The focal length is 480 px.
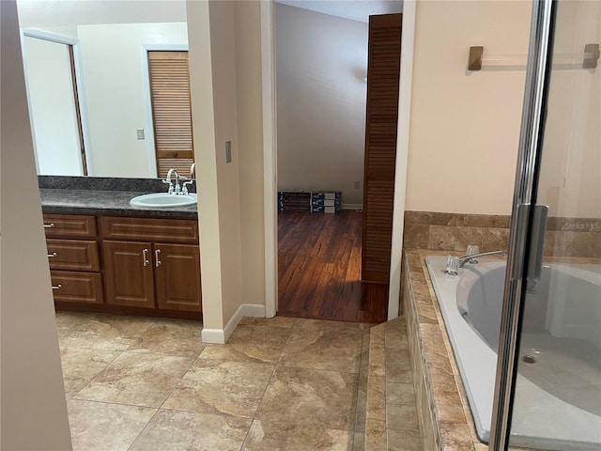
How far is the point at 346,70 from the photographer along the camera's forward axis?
6.53 m

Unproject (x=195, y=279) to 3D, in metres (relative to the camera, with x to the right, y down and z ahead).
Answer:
(-0.65, 0.33, 2.95)

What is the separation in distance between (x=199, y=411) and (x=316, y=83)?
5.31 metres

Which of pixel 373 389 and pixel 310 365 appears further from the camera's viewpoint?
pixel 310 365

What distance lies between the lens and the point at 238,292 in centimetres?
316

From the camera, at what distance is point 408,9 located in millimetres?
2584

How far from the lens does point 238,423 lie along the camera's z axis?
2.16 meters

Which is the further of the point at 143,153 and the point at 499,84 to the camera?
the point at 143,153

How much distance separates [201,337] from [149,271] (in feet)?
1.74

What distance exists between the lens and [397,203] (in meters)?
2.86

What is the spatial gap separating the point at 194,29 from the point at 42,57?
1580 millimetres

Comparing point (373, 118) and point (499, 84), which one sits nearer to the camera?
point (499, 84)

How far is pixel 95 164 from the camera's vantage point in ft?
11.4

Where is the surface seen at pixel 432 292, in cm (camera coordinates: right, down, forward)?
(64, 32, 231)

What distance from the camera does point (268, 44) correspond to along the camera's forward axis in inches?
110

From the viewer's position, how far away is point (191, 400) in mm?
2320

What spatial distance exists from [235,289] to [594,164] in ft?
7.69

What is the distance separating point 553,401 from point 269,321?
2175 mm

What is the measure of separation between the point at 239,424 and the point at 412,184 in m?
1.62

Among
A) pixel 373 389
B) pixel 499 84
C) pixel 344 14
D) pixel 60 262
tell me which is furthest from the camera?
pixel 344 14

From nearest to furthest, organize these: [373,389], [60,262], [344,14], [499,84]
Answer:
1. [373,389]
2. [499,84]
3. [60,262]
4. [344,14]

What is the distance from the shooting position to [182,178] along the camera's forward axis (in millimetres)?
3379

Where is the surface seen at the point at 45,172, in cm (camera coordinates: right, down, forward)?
(-190, -40, 356)
